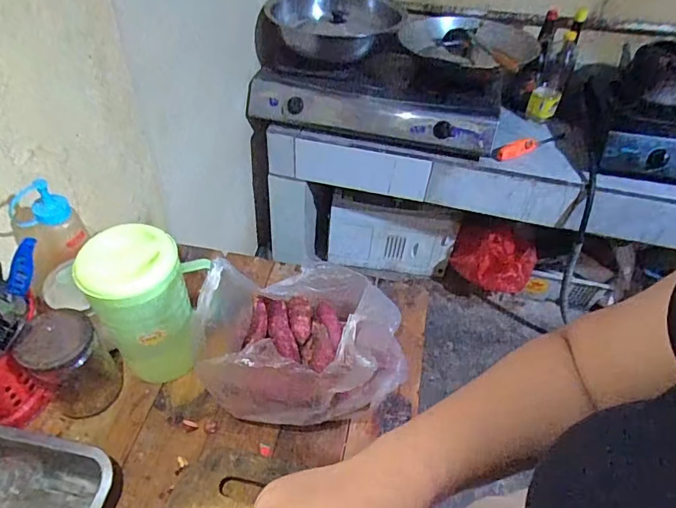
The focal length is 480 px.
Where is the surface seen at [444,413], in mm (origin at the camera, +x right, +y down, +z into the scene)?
(71, 106, 314)

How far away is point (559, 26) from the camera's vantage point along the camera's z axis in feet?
5.01

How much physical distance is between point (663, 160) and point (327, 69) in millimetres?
936

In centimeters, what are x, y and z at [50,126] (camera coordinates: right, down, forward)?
(-41.0, -18.1, 67.6)

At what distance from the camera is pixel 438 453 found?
27.7 centimetres

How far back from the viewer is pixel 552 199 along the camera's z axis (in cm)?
135.4

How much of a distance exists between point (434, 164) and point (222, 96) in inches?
24.43

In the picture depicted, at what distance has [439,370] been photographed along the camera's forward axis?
60.71 inches

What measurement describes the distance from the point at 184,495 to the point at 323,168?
1.04 m

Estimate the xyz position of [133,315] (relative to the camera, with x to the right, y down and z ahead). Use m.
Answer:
(-0.226, 0.067, 0.517)

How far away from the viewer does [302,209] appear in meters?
1.57

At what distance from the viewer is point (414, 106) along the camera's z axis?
1393 mm

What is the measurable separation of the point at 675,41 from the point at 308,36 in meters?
1.09

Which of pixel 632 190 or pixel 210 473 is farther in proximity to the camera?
pixel 632 190

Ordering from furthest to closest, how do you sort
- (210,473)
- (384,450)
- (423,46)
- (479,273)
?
(479,273) → (423,46) → (210,473) → (384,450)

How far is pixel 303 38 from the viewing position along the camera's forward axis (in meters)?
1.26

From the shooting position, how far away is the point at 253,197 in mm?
1538

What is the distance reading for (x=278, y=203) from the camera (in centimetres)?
154.7

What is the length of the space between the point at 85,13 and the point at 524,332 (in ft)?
5.10

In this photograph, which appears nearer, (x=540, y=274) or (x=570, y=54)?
(x=570, y=54)

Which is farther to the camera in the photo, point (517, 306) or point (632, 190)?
point (517, 306)

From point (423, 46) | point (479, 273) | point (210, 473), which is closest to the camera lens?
point (210, 473)

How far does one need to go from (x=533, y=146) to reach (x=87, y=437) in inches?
53.15
